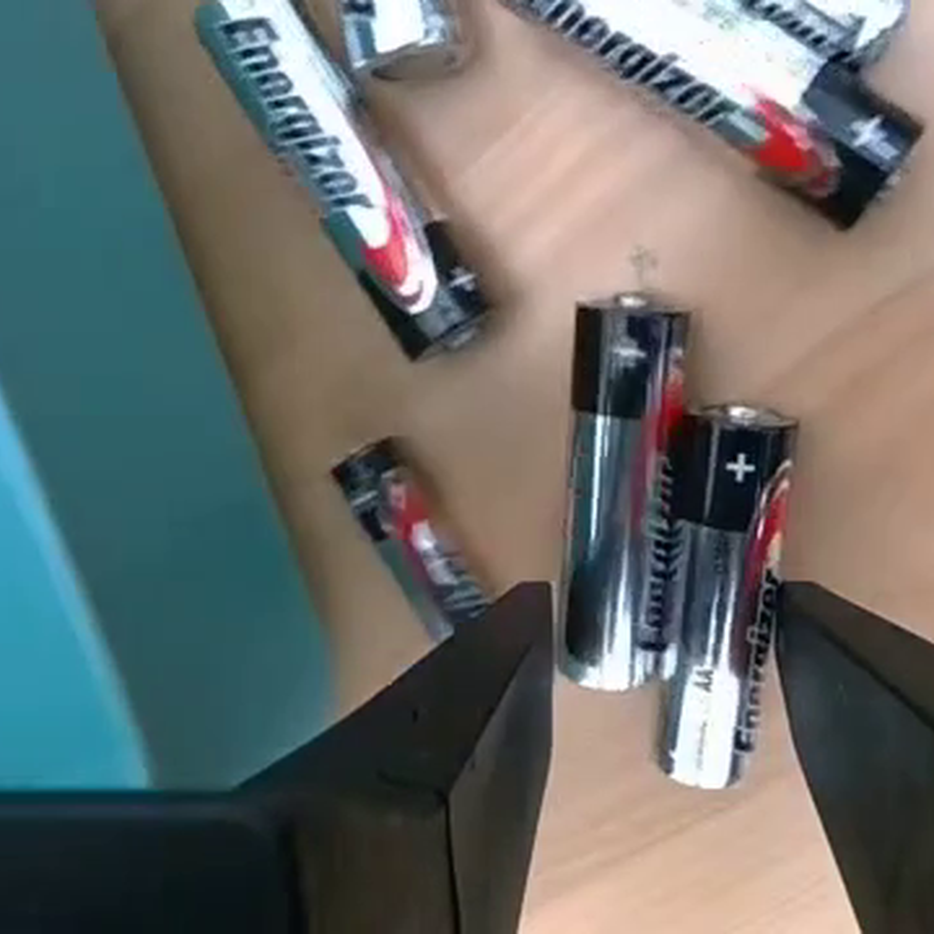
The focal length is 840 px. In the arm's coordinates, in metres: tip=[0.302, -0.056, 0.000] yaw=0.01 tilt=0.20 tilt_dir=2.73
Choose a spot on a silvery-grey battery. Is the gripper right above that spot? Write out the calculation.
Silvery-grey battery: pixel (634, 328)
Spot straight below the gripper: (663, 621)
Error right in the picture ~ -0.004 m
Error up in the picture ~ 0.038 m
Picture right, in the arm's axes = (cos(yaw), sin(yaw)) = (cos(0.01), sin(0.01)) = (1.000, 0.010)
Picture up, in the arm's axes = (-sin(yaw), cos(yaw)) = (-0.010, 1.000)
Move = error right * picture right + error up * picture up = -0.004 * (1.000, 0.010) + 0.038 * (-0.010, 1.000) = (-0.004, 0.038) m
Goal = tip + move = (0.302, -0.056) + (-0.004, 0.038) = (0.298, -0.018) m
Length of the move = sqrt((-0.004)**2 + 0.038**2) = 0.038 m
Lined up (within 0.02 m)? 0.038 >= 0.02, so no
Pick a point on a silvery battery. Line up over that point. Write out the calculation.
Silvery battery: pixel (398, 42)
Spot straight below the gripper: (663, 621)
Error right in the picture ~ -0.031 m
Error up in the picture ~ 0.070 m
Picture right, in the arm's axes = (cos(yaw), sin(yaw)) = (cos(0.01), sin(0.01)) = (1.000, 0.010)
Picture up, in the arm's axes = (-sin(yaw), cos(yaw)) = (-0.010, 1.000)
Move = error right * picture right + error up * picture up = -0.031 * (1.000, 0.010) + 0.070 * (-0.010, 1.000) = (-0.032, 0.070) m
Goal = tip + move = (0.302, -0.056) + (-0.032, 0.070) = (0.270, 0.014) m
Length of the move = sqrt((-0.032)**2 + 0.070**2) = 0.077 m
Already lined up (within 0.02 m)? 0.077 >= 0.02, so no
